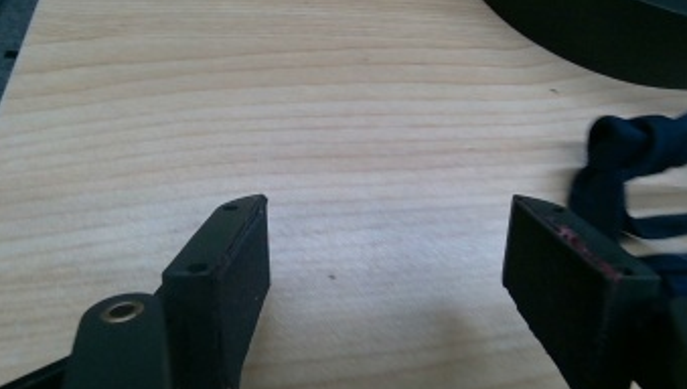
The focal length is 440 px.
> Report the depth value at pixel (215,90). Give it in centimeters. Reply in plain English.
Depth: 14.6 cm.
> is the camera less than 40 cm away from pixel (426,49)
yes
> I need to know if pixel (232,23) is closer than 8.1 cm to the camera.
no
